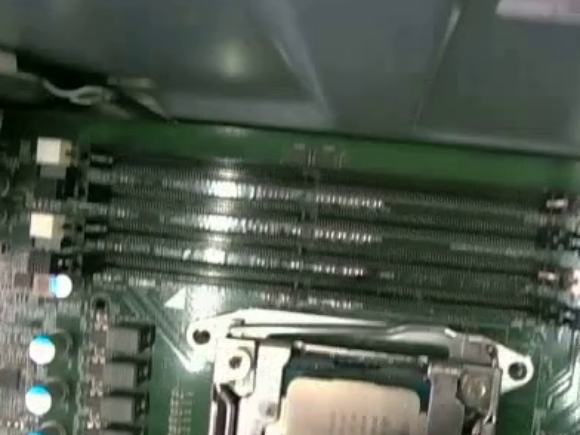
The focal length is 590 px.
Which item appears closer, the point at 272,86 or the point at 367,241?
the point at 272,86

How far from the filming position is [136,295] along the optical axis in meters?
0.184

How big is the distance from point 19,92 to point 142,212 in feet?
0.152

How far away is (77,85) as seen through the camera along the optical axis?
163 millimetres

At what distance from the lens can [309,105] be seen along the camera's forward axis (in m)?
0.161

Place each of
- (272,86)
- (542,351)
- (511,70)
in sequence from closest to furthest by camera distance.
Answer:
(511,70) → (272,86) → (542,351)

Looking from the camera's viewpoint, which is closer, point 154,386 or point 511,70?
point 511,70

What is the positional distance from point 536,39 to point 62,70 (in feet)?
0.395

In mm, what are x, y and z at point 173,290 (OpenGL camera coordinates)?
(-35, -22, -182)

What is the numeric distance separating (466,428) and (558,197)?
7.2 cm

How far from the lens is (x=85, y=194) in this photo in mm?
176

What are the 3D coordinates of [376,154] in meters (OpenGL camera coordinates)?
(0.026, 0.018, -0.172)

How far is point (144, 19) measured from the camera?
103 millimetres

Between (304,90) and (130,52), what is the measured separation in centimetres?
3.9

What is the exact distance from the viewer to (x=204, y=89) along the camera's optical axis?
0.526 ft

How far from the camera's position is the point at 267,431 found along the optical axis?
0.562ft

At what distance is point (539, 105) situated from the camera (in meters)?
0.114
